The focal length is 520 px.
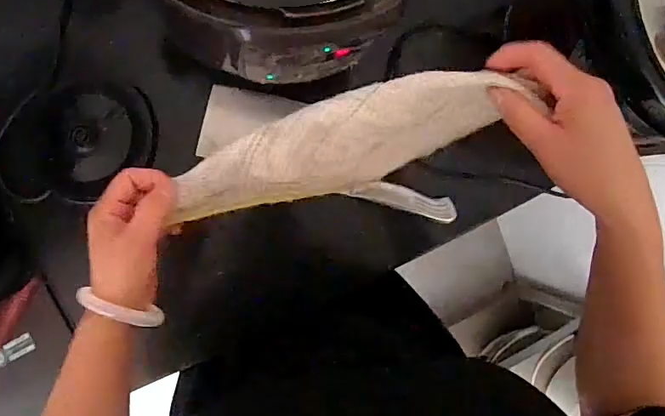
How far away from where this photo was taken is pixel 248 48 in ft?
1.316

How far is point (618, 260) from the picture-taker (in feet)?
0.958

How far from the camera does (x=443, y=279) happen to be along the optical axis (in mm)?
1185

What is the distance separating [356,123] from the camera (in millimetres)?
380

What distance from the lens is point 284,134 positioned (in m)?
0.386

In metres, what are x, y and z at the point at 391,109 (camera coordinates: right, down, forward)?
(0.043, -0.070, 0.367)

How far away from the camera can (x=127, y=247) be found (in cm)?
35.3

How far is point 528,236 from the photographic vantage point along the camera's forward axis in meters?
1.337

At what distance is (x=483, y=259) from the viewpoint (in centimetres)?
125.6

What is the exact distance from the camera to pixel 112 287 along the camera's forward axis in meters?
0.354
